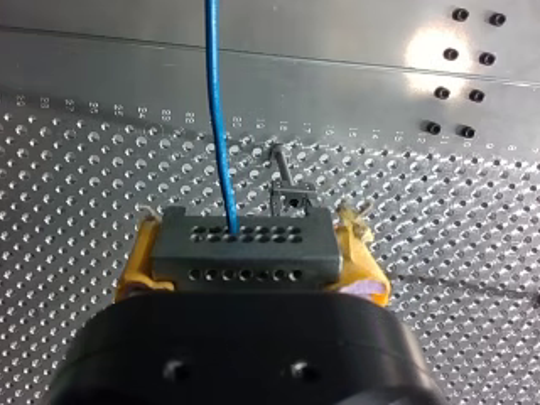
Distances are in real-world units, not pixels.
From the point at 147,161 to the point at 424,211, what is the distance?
0.26 metres

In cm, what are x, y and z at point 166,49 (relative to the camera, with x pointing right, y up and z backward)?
(-8.3, 12.3, -40.5)

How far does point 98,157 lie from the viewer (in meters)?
0.44

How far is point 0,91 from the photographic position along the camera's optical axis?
16.07 inches

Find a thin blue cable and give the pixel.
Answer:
(218, 110)

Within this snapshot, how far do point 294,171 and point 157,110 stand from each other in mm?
129

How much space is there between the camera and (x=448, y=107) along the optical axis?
437mm

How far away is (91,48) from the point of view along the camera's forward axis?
0.40m

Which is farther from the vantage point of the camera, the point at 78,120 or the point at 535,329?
the point at 535,329

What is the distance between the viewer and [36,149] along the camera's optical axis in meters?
0.43

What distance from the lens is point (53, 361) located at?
50.6cm

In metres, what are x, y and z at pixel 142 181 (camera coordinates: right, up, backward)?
(-0.113, 0.019, -0.443)

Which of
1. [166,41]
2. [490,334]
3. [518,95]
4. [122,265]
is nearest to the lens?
[166,41]

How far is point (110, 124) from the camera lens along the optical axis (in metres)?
0.42

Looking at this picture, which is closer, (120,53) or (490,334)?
(120,53)

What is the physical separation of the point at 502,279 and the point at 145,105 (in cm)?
37.2

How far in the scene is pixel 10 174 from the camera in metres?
0.43

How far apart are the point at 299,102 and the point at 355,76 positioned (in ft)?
0.16
